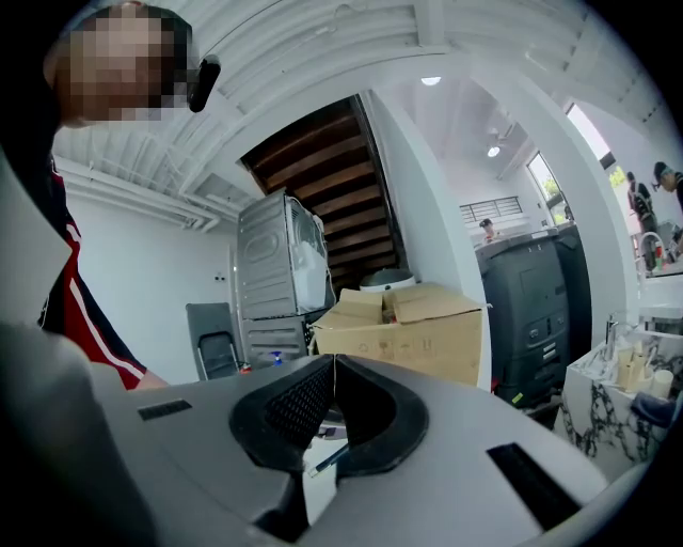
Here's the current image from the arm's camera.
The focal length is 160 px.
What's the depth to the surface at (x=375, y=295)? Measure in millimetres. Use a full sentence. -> In this image, the depth of the surface at (x=375, y=295) is roughly 987 mm.
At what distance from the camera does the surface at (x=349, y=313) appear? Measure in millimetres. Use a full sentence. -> The surface at (x=349, y=313) has a depth from the camera of 762 mm.
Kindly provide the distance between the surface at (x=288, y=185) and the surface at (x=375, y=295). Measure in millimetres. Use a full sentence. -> The 3D distance between the surface at (x=288, y=185) and the surface at (x=375, y=295) comes to 1525 mm.
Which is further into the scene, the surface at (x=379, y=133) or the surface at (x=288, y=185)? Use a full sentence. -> Between the surface at (x=379, y=133) and the surface at (x=288, y=185), the one lying at greater depth is the surface at (x=288, y=185).
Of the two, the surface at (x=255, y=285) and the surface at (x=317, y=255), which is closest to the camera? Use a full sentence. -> Comparing the surface at (x=255, y=285) with the surface at (x=317, y=255), the nearer to the camera is the surface at (x=255, y=285).
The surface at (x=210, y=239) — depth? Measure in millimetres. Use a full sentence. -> The camera is separated from the surface at (x=210, y=239) by 2092 mm.
